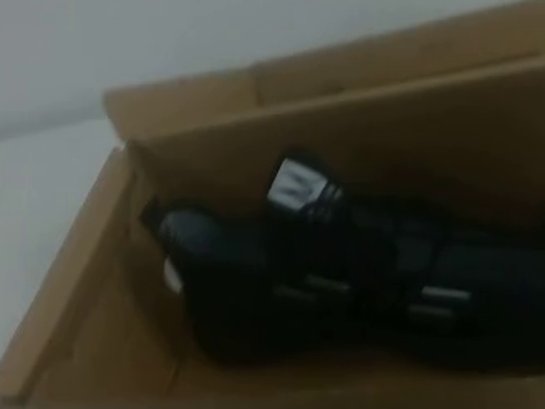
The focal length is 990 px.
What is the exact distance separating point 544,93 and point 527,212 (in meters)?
0.09

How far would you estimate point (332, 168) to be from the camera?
605 mm

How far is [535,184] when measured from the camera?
0.57 m

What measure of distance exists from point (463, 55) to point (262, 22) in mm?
193

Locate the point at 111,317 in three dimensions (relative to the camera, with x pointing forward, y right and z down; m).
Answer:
(0.593, -0.095, 0.067)

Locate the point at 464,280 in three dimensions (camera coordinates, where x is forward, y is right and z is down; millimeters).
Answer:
(519, 101, 40)

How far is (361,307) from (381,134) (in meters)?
0.10

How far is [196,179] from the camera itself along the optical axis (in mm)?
645

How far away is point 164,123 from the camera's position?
65.7 cm

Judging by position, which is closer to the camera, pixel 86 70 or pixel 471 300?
pixel 471 300

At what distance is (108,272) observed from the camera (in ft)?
1.95

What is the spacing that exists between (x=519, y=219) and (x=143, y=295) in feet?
0.77

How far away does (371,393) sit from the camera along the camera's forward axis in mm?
409

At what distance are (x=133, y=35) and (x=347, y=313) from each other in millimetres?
423

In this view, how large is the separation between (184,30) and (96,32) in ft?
0.26

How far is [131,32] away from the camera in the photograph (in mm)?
884

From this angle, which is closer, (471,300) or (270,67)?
(471,300)

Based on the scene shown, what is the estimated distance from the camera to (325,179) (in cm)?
55.8

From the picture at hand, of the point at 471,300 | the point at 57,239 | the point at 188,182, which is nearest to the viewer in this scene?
the point at 471,300

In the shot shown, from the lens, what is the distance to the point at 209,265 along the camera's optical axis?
1.909 ft

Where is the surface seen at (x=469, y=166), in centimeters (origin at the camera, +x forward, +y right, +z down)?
(57.6, 11.4, -2.2)

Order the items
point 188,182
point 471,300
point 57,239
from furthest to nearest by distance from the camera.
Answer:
1. point 57,239
2. point 188,182
3. point 471,300

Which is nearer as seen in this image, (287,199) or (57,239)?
(287,199)
